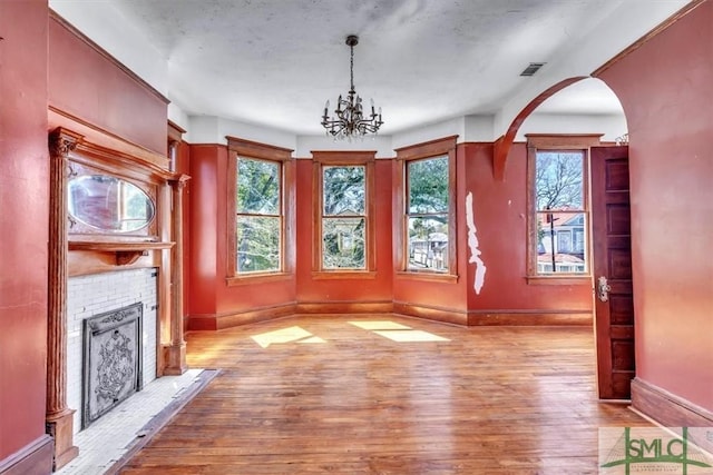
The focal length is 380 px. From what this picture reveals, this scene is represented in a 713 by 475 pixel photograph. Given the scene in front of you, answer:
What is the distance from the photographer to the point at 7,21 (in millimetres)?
1730

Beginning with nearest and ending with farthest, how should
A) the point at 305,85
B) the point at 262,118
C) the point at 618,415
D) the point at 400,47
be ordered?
the point at 618,415 < the point at 400,47 < the point at 305,85 < the point at 262,118

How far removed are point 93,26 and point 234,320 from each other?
3801 mm

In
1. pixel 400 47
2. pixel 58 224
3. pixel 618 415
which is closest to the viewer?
pixel 58 224

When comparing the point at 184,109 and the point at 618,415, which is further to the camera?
the point at 184,109

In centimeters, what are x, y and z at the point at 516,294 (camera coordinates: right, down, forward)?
(222, 79, 530)

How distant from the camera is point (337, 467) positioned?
204 cm

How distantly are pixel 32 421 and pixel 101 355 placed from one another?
74 cm

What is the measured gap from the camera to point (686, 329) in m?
2.28

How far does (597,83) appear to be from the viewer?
4.20 metres

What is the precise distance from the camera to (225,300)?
5242 millimetres

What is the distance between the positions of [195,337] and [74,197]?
114 inches

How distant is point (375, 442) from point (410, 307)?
3757 millimetres

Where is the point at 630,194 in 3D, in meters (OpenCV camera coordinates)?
(2.01, -0.32, 2.81)

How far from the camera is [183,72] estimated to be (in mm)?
3793

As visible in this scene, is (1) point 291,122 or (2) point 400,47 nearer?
(2) point 400,47

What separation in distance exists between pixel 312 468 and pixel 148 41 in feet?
11.2

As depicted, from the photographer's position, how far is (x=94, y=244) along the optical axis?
2.33 m

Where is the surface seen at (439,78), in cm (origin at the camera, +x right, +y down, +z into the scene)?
(88, -169, 405)

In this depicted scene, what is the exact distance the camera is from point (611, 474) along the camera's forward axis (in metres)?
1.98

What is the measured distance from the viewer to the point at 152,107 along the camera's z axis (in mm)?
3250

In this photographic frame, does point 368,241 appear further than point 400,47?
Yes

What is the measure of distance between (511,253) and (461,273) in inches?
29.1
